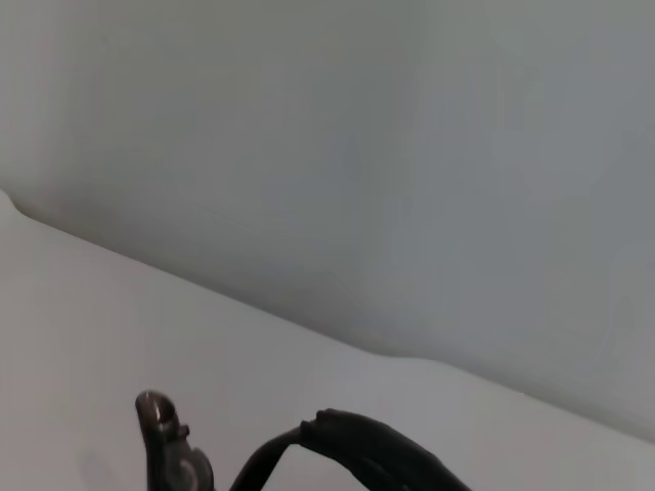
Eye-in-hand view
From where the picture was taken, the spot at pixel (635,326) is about 405 mm away.
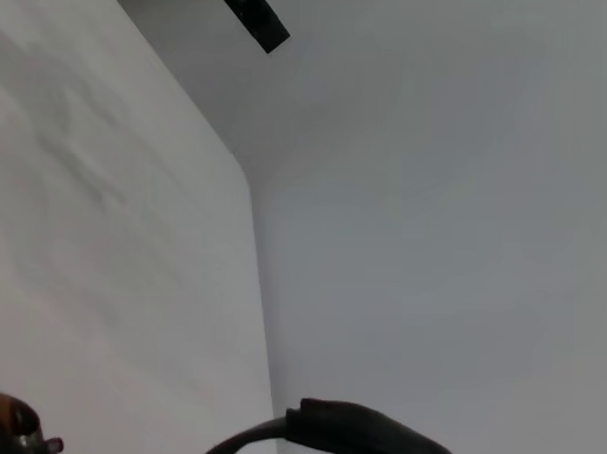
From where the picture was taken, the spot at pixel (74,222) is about 412 mm away.
